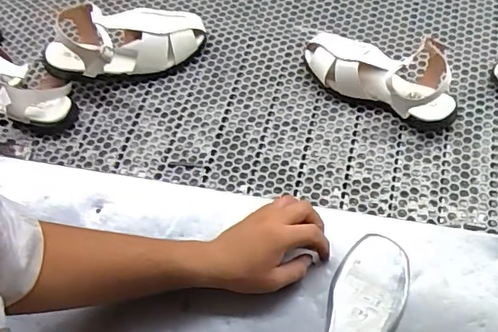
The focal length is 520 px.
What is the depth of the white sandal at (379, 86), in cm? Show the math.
Edge pixels: (305, 64), (451, 74)
Real span ≈ 21.3 cm
Span in the image = √((451 - 305)² + (74 - 64)²) = 146 px
Distance = focal length × real span / span in the image = 520 × 21.3 / 146 = 75.9 cm
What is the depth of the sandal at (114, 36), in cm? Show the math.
Edge pixels: (49, 43), (200, 49)
Real span ≈ 23.2 cm
Span in the image = √((200 - 49)² + (49 - 43)²) = 151 px
Distance = focal length × real span / span in the image = 520 × 23.2 / 151 = 79.9 cm
